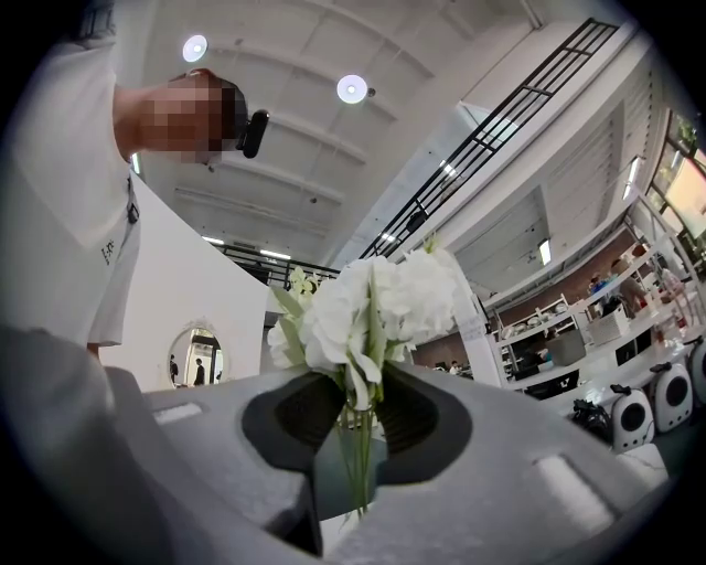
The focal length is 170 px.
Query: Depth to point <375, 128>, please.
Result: 3.63 metres
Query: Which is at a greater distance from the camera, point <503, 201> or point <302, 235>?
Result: Point <302, 235>
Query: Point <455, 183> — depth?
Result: 2.19 metres
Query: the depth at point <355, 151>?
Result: 4.10 metres
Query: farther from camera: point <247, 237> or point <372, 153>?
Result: Point <247, 237>
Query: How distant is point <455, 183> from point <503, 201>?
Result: 1.12 metres
